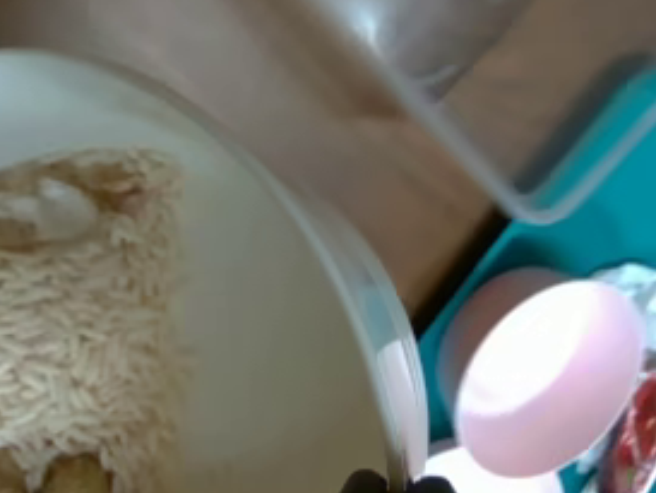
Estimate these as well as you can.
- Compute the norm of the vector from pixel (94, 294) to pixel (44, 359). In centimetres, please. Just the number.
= 1.6
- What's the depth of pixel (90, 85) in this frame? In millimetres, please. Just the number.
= 123
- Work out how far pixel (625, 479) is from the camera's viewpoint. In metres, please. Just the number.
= 0.471
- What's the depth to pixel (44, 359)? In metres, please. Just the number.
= 0.154
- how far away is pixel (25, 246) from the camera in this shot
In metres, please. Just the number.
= 0.150
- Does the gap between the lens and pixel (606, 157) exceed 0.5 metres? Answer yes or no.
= No.
